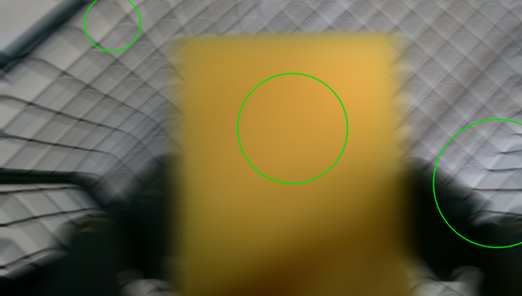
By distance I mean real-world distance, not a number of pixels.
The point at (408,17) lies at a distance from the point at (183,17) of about 12.7 cm.
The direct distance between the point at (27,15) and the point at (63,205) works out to 10.9 cm.
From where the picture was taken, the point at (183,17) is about 14.8 cm away.
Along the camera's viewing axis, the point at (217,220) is 7.5 cm out.
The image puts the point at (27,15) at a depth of 14.9 cm.
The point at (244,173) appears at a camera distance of 7.6 cm.
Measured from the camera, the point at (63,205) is 13.6 cm away.
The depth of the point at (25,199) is 13.7 cm.
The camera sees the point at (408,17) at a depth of 15.0 cm.
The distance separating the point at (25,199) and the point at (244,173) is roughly 13.3 cm.
